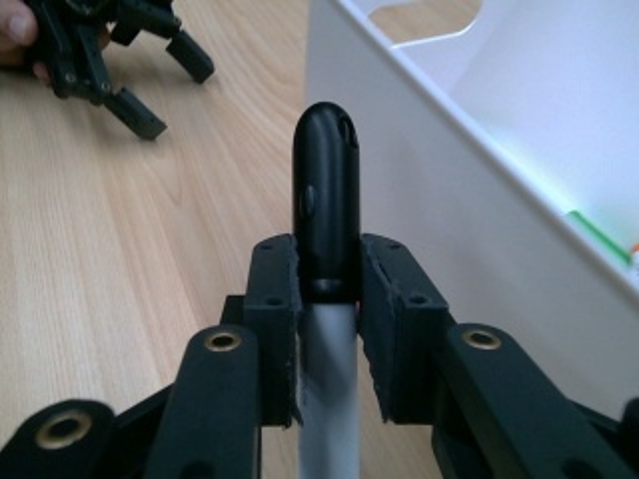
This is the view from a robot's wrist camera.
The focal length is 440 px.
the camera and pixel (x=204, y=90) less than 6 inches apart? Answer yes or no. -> no
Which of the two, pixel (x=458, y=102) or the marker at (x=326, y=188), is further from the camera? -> pixel (x=458, y=102)
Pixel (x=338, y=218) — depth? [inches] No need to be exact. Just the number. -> 4
